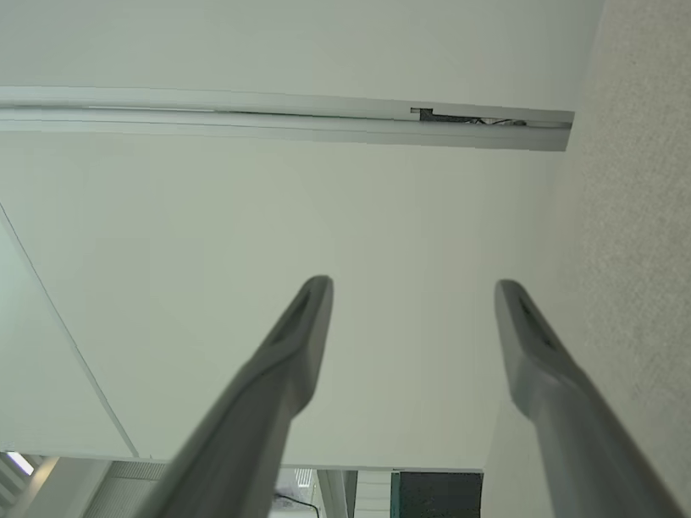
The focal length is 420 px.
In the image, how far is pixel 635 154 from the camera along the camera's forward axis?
225mm

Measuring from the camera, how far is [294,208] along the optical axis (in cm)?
79.7

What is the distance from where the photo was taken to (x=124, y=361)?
110.4 cm

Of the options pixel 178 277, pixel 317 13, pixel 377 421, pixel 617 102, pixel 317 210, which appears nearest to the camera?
pixel 617 102

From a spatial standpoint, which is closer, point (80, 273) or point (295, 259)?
point (295, 259)

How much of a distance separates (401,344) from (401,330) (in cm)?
4.3

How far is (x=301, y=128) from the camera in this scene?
71.3 cm

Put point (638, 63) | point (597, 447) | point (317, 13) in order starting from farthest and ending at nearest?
point (317, 13) > point (638, 63) > point (597, 447)

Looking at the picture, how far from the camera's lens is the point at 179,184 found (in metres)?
0.82

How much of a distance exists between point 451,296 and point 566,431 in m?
0.80

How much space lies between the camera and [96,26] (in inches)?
26.94

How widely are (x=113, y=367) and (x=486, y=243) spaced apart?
957 mm

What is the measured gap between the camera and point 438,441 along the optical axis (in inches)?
43.15

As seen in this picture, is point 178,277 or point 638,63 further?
point 178,277

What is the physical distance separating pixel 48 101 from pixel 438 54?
0.67m

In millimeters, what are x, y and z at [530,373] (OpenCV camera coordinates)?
(36, 22, 76)

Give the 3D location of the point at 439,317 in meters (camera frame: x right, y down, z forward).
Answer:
(0.202, 0.126, 0.870)

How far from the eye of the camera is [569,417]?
64 millimetres

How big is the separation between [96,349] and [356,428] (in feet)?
2.19

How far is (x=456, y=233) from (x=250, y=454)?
2.390 ft

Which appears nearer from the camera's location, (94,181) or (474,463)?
(94,181)

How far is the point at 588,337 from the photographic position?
278 mm

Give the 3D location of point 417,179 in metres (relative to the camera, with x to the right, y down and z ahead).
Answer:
(0.125, -0.139, 0.718)
